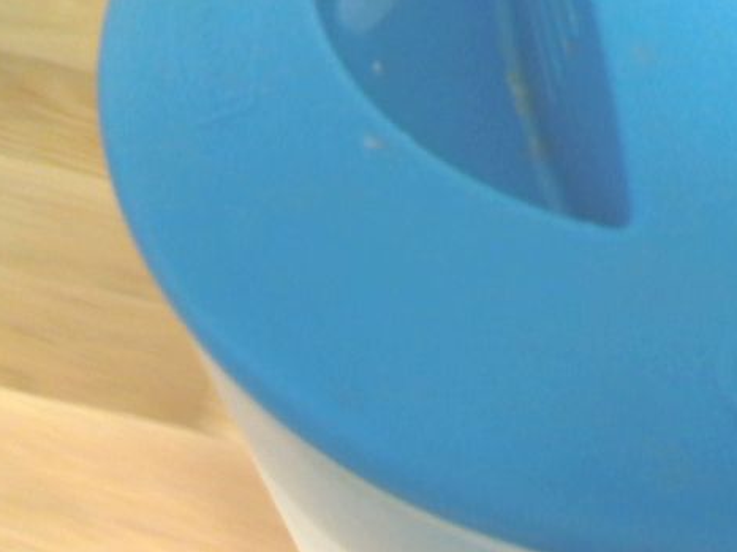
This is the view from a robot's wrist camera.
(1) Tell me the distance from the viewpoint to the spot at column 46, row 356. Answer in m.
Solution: Somewhere near 0.385 m.
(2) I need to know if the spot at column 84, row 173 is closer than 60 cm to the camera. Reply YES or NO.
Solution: YES.
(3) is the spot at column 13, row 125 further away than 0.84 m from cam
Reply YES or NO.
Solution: NO.
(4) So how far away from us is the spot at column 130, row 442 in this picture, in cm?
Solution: Roughly 37.6 cm.
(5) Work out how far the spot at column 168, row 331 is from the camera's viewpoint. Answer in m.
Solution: Maybe 0.396 m.
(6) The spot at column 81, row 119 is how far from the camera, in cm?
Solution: Roughly 43.3 cm from the viewpoint.
